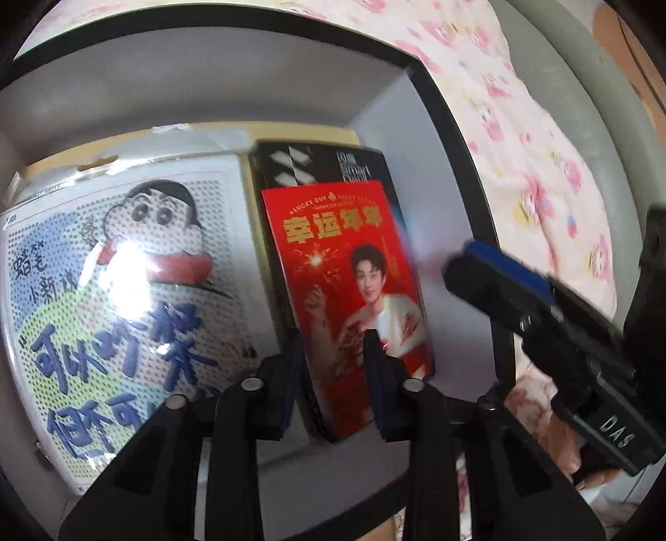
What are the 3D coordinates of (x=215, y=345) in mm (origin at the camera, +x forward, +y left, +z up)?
(108, 54, -35)

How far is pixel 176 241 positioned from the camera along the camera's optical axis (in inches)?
4.06

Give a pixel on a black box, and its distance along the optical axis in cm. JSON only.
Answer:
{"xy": [452, 129], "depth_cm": 13.1}

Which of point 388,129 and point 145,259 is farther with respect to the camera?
point 388,129

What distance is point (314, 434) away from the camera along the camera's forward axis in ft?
0.421

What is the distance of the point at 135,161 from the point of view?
97 mm

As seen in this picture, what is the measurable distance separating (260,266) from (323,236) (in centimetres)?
4.0

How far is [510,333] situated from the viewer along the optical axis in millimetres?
127

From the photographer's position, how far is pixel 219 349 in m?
0.109

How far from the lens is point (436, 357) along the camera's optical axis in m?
0.183

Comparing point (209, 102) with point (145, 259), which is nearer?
point (145, 259)

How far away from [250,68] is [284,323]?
152mm

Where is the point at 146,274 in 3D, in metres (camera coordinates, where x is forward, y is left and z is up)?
(0.094, 0.084, -0.001)

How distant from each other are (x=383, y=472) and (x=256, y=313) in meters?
0.102

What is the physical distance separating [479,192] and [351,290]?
98mm

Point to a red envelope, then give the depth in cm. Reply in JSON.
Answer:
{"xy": [346, 258], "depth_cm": 14.9}

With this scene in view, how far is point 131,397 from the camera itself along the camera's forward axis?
8.2cm

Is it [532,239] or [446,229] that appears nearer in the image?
[446,229]

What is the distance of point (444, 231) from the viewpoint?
15.8cm
